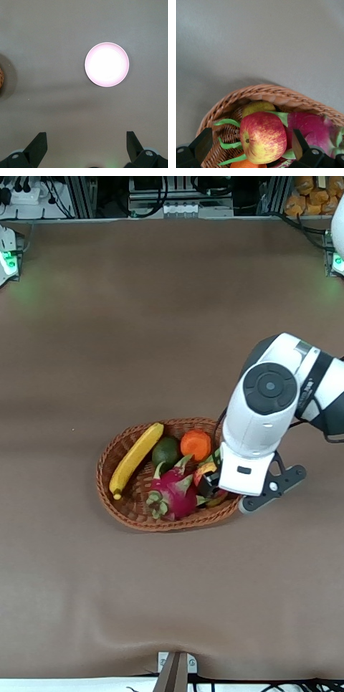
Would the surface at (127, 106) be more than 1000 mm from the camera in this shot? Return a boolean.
false
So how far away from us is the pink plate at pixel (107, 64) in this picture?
612 mm
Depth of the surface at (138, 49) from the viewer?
593 mm
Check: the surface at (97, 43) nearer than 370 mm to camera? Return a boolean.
false
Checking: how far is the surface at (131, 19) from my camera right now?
577 mm
